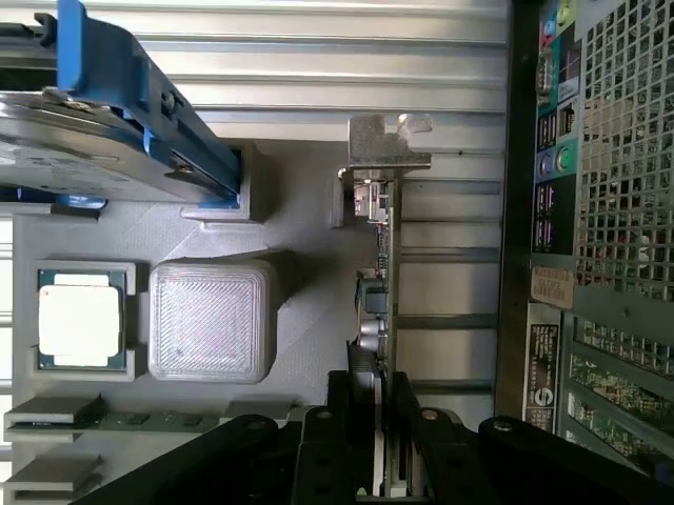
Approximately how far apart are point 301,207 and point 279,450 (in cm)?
15.7

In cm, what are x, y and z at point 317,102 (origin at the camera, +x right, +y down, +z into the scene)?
(-1.1, -8.9, 23.8)

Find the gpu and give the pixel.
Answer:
(385, 263)

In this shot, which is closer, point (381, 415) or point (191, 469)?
point (191, 469)

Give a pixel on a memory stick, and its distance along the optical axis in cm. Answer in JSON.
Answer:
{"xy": [138, 419], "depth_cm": 22.4}

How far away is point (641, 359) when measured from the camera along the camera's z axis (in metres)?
0.159

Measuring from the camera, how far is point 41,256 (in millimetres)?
231

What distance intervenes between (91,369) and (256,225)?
4.73 inches

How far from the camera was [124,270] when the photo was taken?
0.735 ft

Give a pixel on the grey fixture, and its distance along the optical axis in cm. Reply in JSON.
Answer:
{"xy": [304, 305], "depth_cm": 23.7}

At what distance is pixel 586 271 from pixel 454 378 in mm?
101

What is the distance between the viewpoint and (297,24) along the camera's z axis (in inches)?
9.27

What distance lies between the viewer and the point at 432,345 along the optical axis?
0.244m

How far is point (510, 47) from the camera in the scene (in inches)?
8.71

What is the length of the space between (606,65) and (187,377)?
192 mm

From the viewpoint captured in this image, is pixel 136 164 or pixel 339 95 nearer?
pixel 136 164

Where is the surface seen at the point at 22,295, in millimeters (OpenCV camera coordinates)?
(-177, 21, 231)

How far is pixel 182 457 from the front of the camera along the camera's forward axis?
86mm

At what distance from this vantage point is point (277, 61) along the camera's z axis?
23.7cm

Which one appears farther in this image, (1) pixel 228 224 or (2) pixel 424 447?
(1) pixel 228 224

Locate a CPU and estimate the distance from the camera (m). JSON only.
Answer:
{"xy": [79, 322], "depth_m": 0.219}
